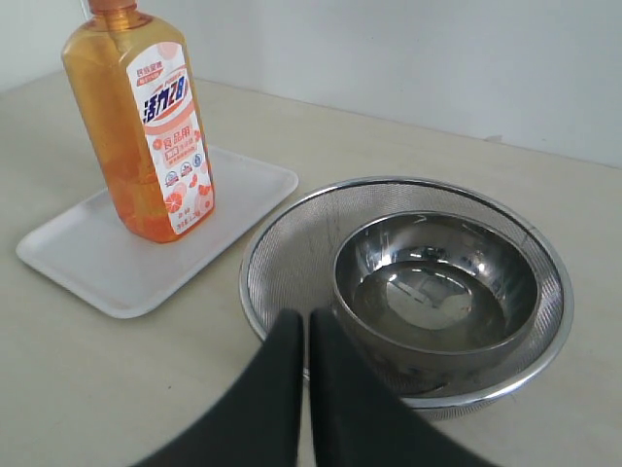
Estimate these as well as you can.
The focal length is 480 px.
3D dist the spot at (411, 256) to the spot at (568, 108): 0.300 m
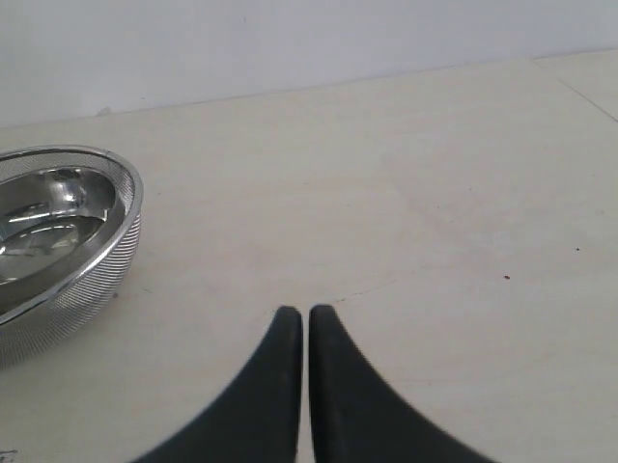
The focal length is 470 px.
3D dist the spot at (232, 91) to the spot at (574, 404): 0.529 m
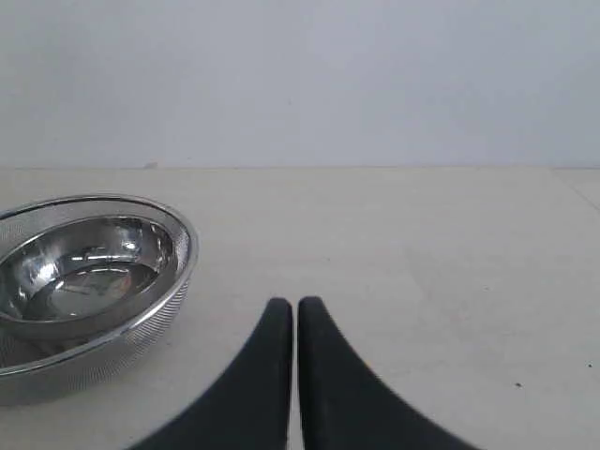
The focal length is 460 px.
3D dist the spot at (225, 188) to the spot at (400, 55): 0.288 m
